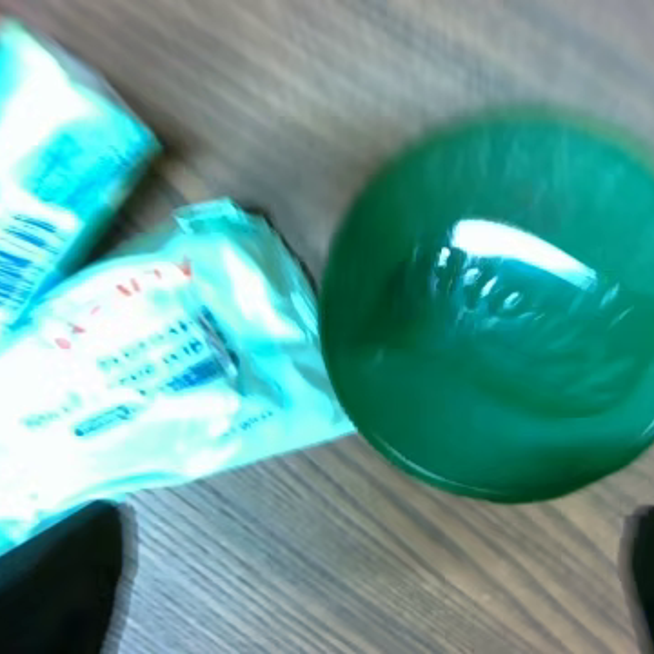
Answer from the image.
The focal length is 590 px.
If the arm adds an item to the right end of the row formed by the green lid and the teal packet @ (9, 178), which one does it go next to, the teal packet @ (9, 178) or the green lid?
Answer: the green lid
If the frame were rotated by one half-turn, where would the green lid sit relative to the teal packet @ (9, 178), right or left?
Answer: left
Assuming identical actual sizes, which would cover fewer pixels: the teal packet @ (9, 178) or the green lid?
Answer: the teal packet
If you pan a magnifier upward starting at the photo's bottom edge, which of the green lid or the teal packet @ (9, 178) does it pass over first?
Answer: the green lid
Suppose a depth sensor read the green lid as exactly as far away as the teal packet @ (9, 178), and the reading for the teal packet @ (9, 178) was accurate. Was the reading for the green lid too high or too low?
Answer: too high
